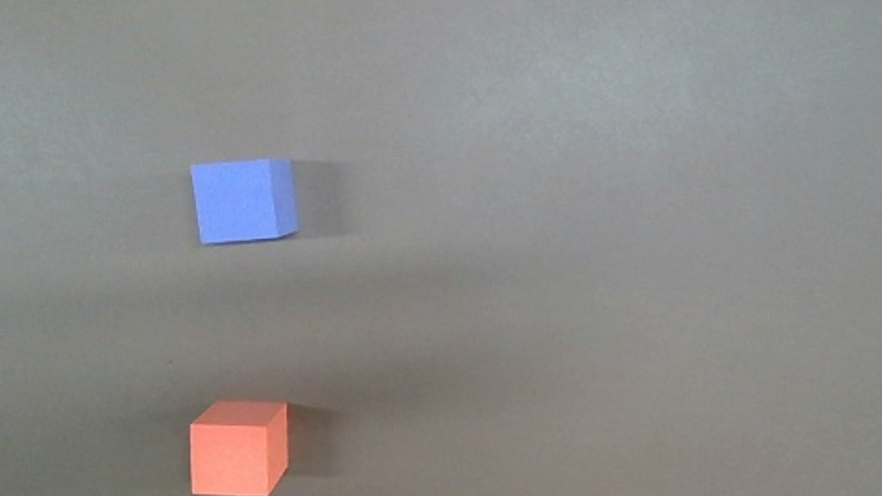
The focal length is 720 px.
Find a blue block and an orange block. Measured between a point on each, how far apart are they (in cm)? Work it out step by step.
Blue block: pixel (245, 198), depth ≈ 53.6 cm
Orange block: pixel (241, 435), depth ≈ 57.0 cm
Offset across the image ≈ 18.6 cm
Depth offset = 57.0 − 53.6 = 3.4 cm
Straight-line distance = √(offset across the image² + depth offset²) = √(18.6² + 3.4²) = 18.9 cm
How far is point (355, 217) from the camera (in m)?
0.600
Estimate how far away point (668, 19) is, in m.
0.577
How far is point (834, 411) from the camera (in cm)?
63.0
